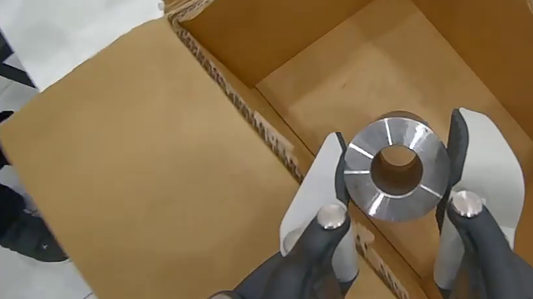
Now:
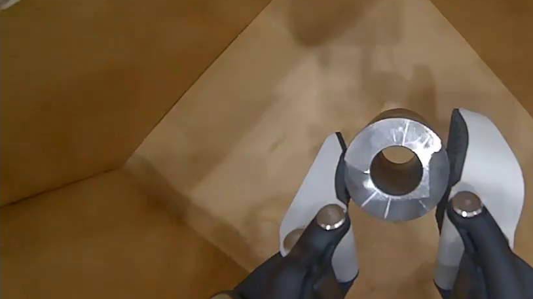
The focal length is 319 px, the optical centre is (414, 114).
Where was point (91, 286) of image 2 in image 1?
[260, 104]
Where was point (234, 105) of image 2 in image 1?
[320, 59]
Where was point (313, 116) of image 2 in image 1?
[364, 70]
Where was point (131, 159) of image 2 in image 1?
[254, 81]
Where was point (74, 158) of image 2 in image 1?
[251, 54]
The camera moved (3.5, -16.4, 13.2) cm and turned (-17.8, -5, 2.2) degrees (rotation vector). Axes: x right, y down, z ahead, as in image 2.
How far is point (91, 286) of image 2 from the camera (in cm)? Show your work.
In image 1: (260, 104)
Lens distortion: too large to triangulate
Depth by eye ≈ 13.1 cm
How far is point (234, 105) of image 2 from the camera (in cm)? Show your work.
In image 1: (320, 59)
Lens distortion: small
Corrected for the turn = (320, 59) rotated by (17.8, 5, -2.2) degrees = (337, -46)
Disparity in y = -46 − 105 = -151 px
Pixels from centre = -46 − 114 = -160 px
Depth = (focal length × move down − pixels from centre × move ahead) / disparity = (319 × (-16.4) − (-160) × 13.2) / (-151) = (-5231.6 − (-2112)) / (-151) = -3119.6 / (-151) = 20.7 cm
